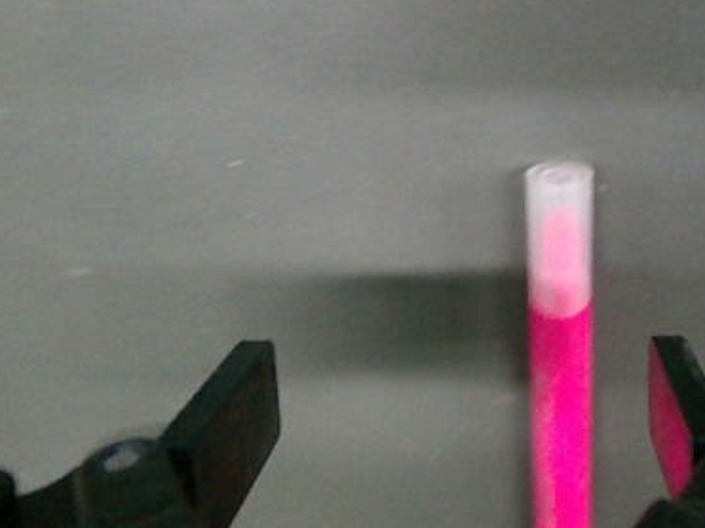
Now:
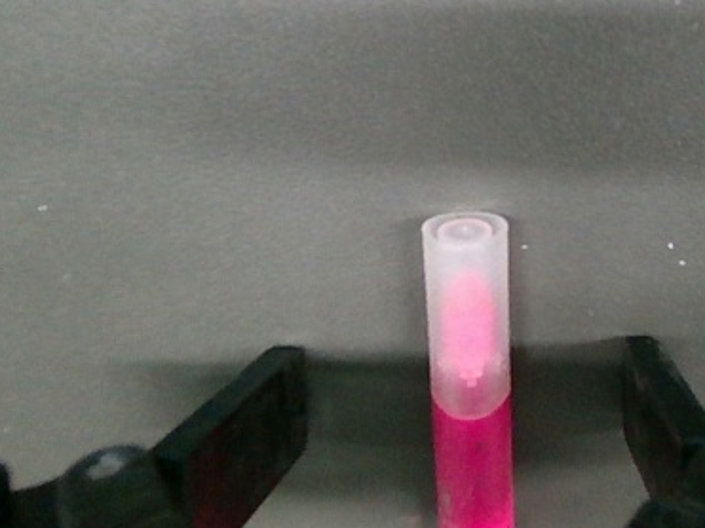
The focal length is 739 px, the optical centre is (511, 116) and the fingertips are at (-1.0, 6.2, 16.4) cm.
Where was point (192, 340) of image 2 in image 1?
[328, 259]
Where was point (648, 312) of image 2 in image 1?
[696, 240]
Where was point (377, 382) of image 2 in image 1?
[485, 291]
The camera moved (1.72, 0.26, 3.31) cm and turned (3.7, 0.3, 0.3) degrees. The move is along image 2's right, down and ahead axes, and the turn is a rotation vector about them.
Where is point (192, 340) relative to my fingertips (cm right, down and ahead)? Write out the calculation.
Same point in image 1: (328, 259)
Lens distortion: small
Corrected for the turn = (328, 259) rotated by (-3.7, -0.3, -0.3) degrees = (322, 310)
Shift in x = 322 − 192 = 130 px
Pixels from centre = 322 − 511 = -189 px
Depth = (focal length × move right − pixels from centre × move ahead) ÷ shift = (739 × 1.72 − (-189) × 3.31) ÷ 130 = (1271.08 − (-625.59)) ÷ 130 = 1896.67 ÷ 130 = 14.6 cm
Right of the camera = (x − centre x) × depth ÷ focal length = (192 − 511) × 14.6 ÷ 739 = -6.3 cm
Down from the camera = (y − centre y) × depth ÷ focal length = (340 − 116) × 14.6 ÷ 739 = 4.4 cm
From the fingertips = (right, down, depth) − fingertips = (-6.3, 4.4, 14.6) − (-1.0, 6.2, 16.4) = (-5.3, -1.8, -1.8) cm
Between the fingers? no
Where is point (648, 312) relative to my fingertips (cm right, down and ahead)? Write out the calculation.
Same point in image 1: (696, 240)
Lens distortion: small
Corrected for the turn = (696, 240) rotated by (-3.7, -0.3, -0.3) degrees = (695, 288)
Shift in x = 695 − 648 = 47 px
Pixels from centre = 695 − 511 = 184 px
Depth = (focal length × move right − pixels from centre × move ahead) ÷ shift = (739 × 1.72 − 184 × 3.31) ÷ 47 = (1271.08 − 609.04) ÷ 47 = 662.04 ÷ 47 = 14.1 cm
Right of the camera = (x − centre x) × depth ÷ focal length = (648 − 511) × 14.1 ÷ 739 = 2.6 cm
Down from the camera = (y − centre y) × depth ÷ focal length = (312 − 116) × 14.1 ÷ 739 = 3.7 cm
From the fingertips = (right, down, depth) − fingertips = (2.6, 3.7, 14.1) − (-1.0, 6.2, 16.4) = (3.6, -2.5, -2.3) cm
Between the fingers? no
